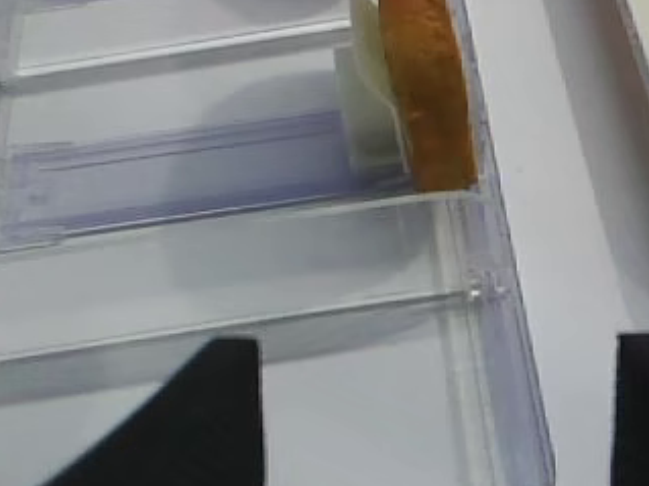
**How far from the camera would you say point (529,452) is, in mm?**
I'd estimate 283 mm.

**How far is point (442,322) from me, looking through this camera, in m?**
The depth is 0.308 m.

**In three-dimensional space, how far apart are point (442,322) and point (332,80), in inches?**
4.2 in or so.

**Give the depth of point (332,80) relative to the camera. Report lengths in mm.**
365 mm from the camera.

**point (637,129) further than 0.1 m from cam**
yes

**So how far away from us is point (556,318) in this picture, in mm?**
302 mm from the camera.

